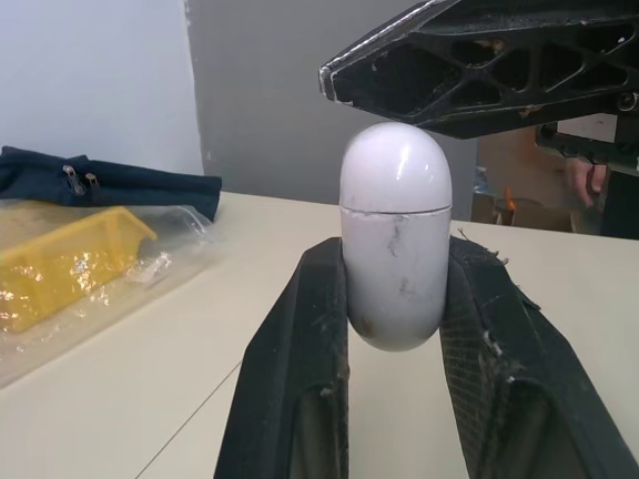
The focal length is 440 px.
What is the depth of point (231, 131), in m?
0.844
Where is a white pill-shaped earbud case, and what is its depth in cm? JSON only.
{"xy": [394, 230], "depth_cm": 7.6}
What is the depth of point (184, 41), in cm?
80.8
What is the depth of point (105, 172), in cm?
51.0
